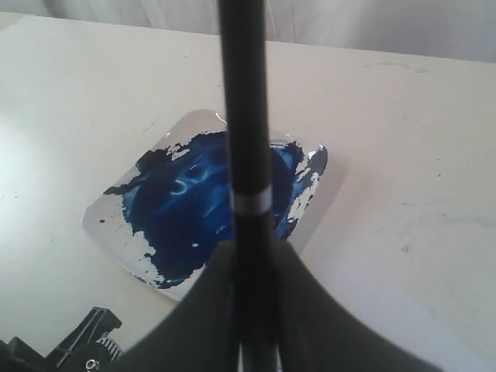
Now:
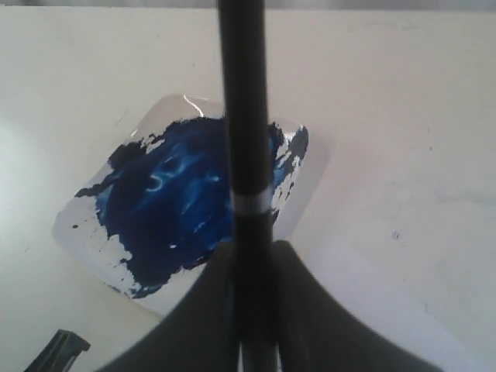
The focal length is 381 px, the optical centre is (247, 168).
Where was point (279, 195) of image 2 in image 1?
[298, 206]
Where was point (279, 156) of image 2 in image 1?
[298, 171]
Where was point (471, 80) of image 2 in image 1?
[478, 119]
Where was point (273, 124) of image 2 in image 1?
[294, 142]
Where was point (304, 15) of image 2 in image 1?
[326, 48]
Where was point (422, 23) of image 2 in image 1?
[435, 65]
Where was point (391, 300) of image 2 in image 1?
[399, 306]
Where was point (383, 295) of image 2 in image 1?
[392, 301]
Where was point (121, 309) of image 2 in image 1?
[145, 298]
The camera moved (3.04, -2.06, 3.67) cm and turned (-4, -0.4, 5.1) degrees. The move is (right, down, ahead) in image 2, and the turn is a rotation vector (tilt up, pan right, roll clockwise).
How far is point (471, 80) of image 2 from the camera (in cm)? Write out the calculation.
Match in image 1: (478, 119)
Lens distortion: small
Corrected for the turn = (478, 119) rotated by (4, 0.4, -5.1) degrees = (478, 70)
Disparity in y = 70 - 80 = -10 px
Pixels from centre = 70 - 168 = -98 px
Depth = (focal length * move down - pixels from centre * move ahead) / disparity = (381 * (-2.06) - (-98) * 3.67) / (-10) = (-784.86 - (-359.66)) / (-10) = -425.2 / (-10) = 42.5 cm
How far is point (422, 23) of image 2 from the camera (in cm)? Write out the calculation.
Match in image 1: (435, 65)
Lens distortion: small
Corrected for the turn = (435, 65) rotated by (4, 0.4, -5.1) degrees = (431, 18)
Disparity in x = 431 - 422 = 9 px, too small to triangulate
Estimated depth ~ 51.8 cm
